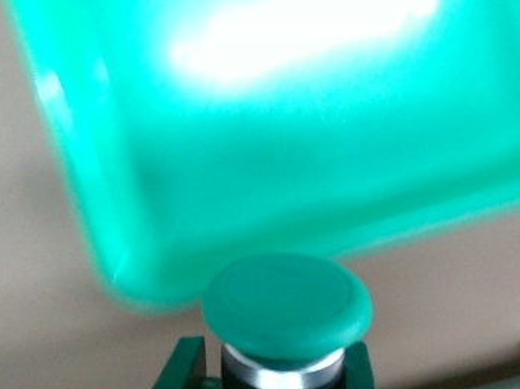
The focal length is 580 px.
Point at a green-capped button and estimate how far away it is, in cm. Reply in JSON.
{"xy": [282, 308], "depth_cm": 13.2}
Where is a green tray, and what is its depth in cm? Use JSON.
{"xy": [307, 27], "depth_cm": 27.8}
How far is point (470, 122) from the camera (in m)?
0.290
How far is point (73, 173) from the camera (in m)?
0.257
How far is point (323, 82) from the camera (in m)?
0.282
